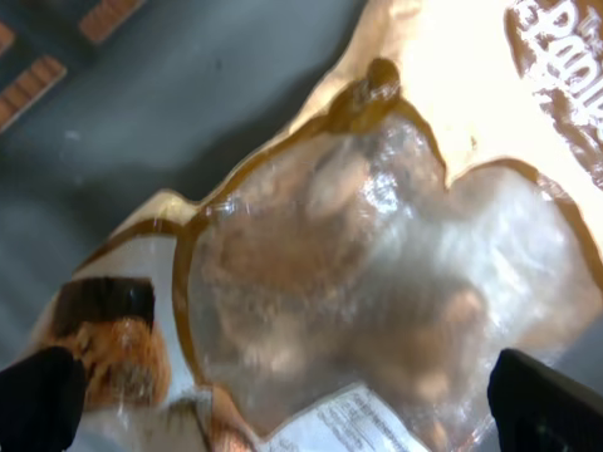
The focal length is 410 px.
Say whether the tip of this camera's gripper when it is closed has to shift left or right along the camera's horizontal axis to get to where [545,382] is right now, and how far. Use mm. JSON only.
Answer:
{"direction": "right", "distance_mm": 53}

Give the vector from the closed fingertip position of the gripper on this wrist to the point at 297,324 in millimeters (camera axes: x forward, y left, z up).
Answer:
(31, -6, 4)

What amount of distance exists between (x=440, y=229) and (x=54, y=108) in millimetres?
124

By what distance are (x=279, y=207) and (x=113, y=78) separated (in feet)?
0.211

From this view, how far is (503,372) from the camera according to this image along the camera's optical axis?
93 mm

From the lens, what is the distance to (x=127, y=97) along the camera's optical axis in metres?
0.124

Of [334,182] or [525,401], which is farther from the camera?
[334,182]

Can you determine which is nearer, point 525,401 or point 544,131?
point 525,401

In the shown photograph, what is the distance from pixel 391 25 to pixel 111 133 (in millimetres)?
94

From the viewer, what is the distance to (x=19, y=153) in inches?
4.75

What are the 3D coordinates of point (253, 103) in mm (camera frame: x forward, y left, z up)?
(134, 16, 40)

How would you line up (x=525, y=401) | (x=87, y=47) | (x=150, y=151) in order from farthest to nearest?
1. (x=150, y=151)
2. (x=87, y=47)
3. (x=525, y=401)

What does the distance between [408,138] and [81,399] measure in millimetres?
115

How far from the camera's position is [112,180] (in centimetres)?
13.1

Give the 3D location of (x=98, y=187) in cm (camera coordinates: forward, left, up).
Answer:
(13.1, 6.8, 1.3)

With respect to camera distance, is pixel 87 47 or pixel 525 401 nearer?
pixel 525 401

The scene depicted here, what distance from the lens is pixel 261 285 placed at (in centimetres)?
12.4

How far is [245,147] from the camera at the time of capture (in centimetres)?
13.4

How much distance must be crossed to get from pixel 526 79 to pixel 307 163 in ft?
0.246

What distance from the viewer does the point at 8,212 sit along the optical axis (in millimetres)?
127

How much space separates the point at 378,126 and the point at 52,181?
0.350ft

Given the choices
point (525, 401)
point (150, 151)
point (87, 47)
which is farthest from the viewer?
point (150, 151)

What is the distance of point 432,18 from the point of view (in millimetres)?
127

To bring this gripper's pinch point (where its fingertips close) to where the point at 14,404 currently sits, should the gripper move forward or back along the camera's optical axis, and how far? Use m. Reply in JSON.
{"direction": "back", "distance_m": 0.026}

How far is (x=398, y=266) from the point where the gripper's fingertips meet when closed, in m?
0.056

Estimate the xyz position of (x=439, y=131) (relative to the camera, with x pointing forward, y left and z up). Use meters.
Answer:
(0.132, -0.043, 0.030)

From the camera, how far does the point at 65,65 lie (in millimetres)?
110
